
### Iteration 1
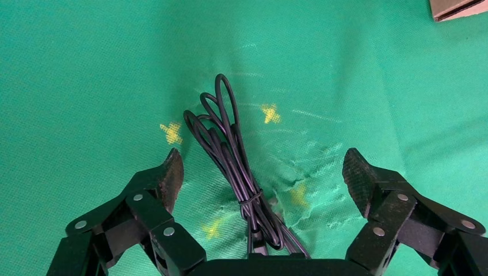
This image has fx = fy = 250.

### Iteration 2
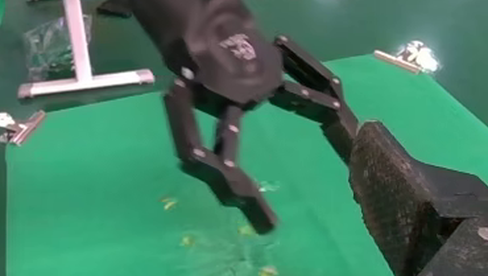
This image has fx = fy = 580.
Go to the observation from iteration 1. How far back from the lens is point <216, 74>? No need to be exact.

Looks like 16 cm.

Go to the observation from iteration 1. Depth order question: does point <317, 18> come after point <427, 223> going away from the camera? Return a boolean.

true

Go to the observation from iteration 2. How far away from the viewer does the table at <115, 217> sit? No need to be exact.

Approximately 63 cm.

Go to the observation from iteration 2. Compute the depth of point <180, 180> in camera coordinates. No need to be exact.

About 69 cm from the camera.

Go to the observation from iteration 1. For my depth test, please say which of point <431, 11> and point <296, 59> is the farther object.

Point <431, 11>, it's more distant.

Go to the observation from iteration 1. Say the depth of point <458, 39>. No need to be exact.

Somewhere near 22 cm.

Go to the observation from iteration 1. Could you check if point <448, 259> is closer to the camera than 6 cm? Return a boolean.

false

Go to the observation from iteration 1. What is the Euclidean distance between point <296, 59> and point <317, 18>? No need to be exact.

About 4 cm apart.

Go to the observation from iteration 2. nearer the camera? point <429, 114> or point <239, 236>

The nearer one is point <239, 236>.

